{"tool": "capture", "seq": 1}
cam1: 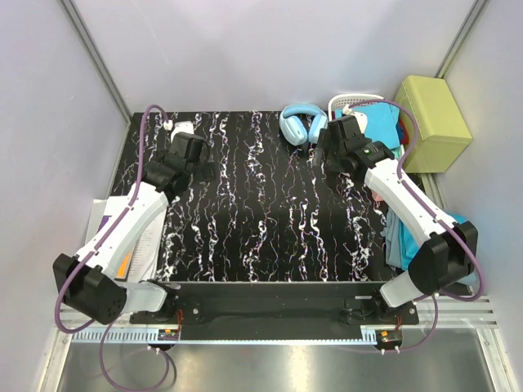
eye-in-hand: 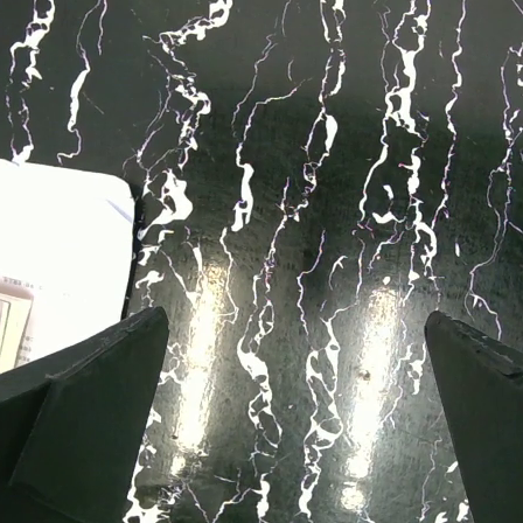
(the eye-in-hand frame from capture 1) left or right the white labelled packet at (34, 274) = left
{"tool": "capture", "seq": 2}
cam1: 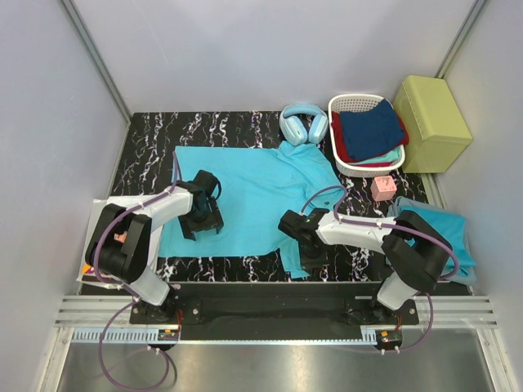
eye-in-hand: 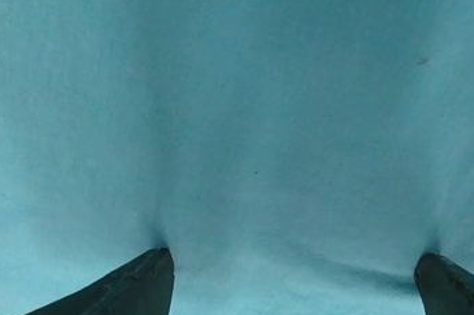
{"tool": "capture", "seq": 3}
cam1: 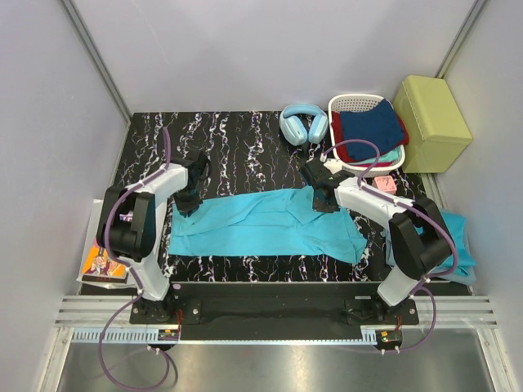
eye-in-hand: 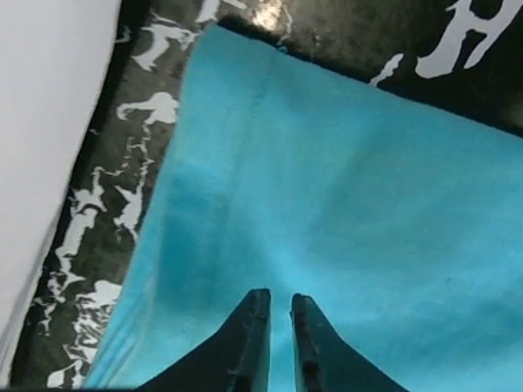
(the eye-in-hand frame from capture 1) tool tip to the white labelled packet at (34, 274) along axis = 5.4 inches
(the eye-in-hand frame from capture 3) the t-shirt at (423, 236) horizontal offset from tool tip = 1.6 inches to the right
